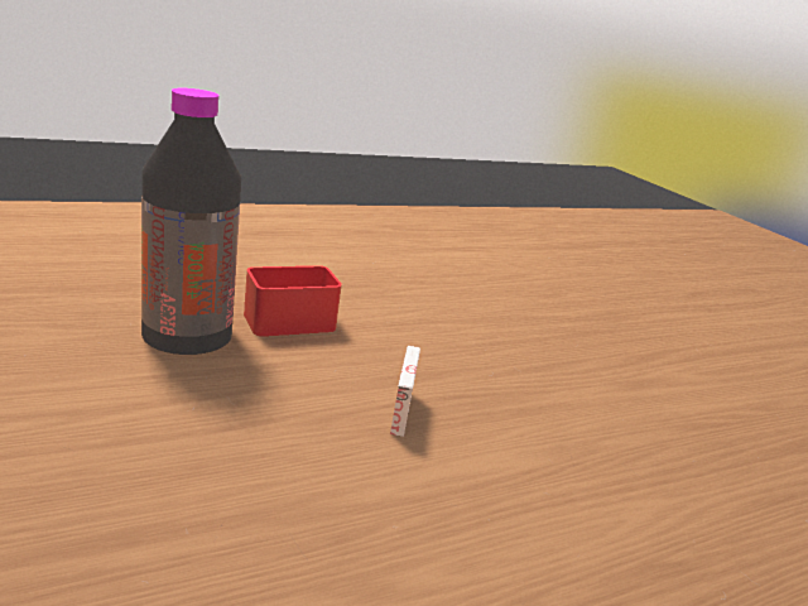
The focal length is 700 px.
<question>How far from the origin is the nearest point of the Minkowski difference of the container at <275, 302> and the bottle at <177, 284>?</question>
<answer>~1.6 cm.</answer>
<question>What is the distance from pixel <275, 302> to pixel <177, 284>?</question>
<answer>~8.3 cm.</answer>
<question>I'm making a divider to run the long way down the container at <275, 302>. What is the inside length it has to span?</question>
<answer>~6.5 cm.</answer>
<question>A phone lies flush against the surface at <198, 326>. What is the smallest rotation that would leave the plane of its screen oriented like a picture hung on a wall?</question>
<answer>~0°.</answer>
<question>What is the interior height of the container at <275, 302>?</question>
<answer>~3.9 cm.</answer>
